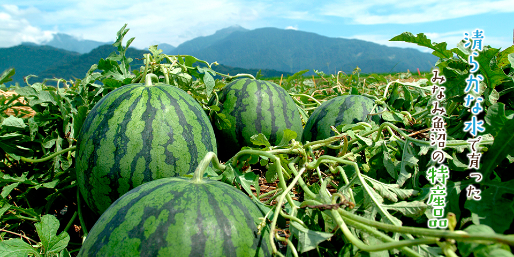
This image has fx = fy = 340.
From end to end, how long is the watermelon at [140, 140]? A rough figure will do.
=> approximately 26 cm
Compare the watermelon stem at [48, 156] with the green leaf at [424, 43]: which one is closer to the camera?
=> the green leaf
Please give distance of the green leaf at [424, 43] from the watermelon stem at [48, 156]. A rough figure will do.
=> approximately 80 cm
